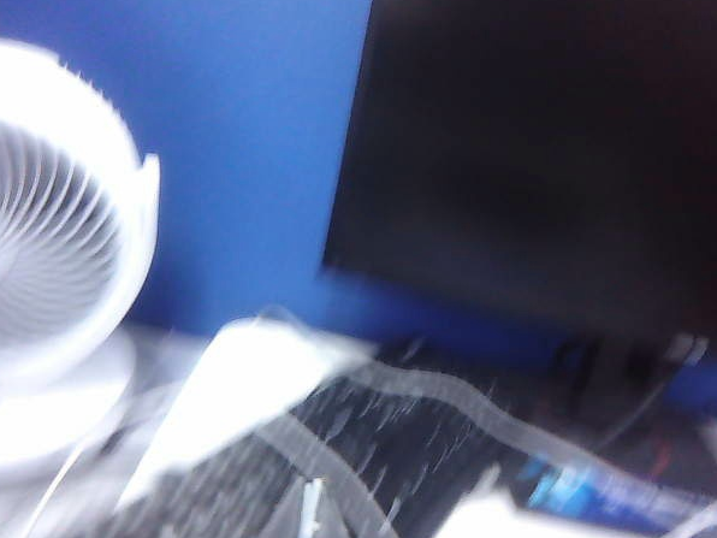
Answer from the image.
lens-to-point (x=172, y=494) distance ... 13.7 inches.
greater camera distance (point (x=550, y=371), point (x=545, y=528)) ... Point (x=550, y=371).
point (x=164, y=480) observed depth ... 14.1 inches.
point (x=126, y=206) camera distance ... 14.9 inches.
